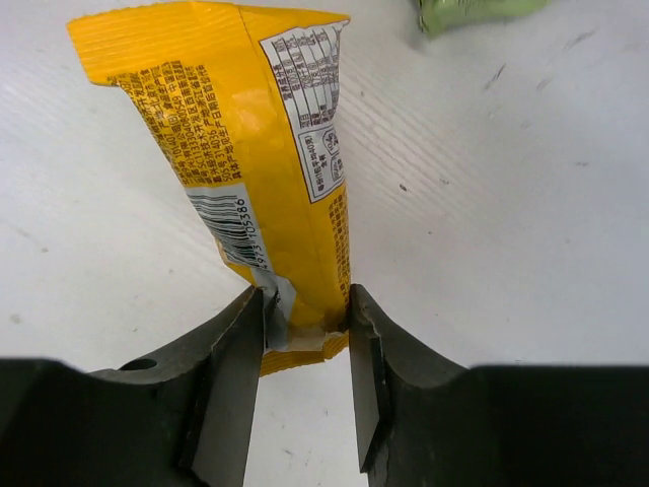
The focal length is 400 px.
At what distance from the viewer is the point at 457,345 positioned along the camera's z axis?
22.7 cm

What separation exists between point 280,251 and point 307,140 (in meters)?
0.032

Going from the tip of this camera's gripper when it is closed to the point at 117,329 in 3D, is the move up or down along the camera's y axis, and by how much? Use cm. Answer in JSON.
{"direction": "down", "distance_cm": 3.0}

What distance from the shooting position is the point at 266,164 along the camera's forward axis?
9.5 centimetres

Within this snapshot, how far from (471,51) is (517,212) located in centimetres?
8.5

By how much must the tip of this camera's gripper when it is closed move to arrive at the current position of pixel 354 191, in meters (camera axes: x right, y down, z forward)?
(0.022, -0.047, 0.060)

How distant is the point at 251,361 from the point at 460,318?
0.486 ft

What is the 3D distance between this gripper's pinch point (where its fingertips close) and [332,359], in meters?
0.095

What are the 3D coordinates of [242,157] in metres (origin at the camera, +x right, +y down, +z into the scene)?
(-0.019, -0.021, 0.093)

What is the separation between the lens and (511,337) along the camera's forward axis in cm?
22.5

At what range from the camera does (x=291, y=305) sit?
13.0 cm

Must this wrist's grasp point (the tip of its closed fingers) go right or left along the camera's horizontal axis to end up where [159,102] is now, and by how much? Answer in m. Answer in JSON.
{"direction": "left", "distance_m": 0.030}

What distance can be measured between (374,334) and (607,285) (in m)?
0.190

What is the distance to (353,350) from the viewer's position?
0.120 meters

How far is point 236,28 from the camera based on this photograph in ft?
0.287

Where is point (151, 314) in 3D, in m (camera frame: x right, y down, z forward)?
(-0.100, 0.037, 0.228)

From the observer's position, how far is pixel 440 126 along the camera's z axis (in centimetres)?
20.1

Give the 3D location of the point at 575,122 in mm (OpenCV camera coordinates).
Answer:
(126, -64, 198)

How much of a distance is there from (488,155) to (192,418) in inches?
7.50

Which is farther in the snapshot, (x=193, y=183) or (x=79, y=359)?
(x=79, y=359)

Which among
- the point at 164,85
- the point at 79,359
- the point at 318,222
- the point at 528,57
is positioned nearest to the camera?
the point at 164,85

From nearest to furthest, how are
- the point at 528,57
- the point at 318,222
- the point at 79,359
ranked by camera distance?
the point at 318,222 → the point at 528,57 → the point at 79,359

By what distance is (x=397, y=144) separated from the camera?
0.203 m

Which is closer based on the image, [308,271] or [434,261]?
[308,271]

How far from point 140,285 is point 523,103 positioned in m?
0.226

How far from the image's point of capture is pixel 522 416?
3.1cm

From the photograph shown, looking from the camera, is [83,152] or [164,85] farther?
[83,152]
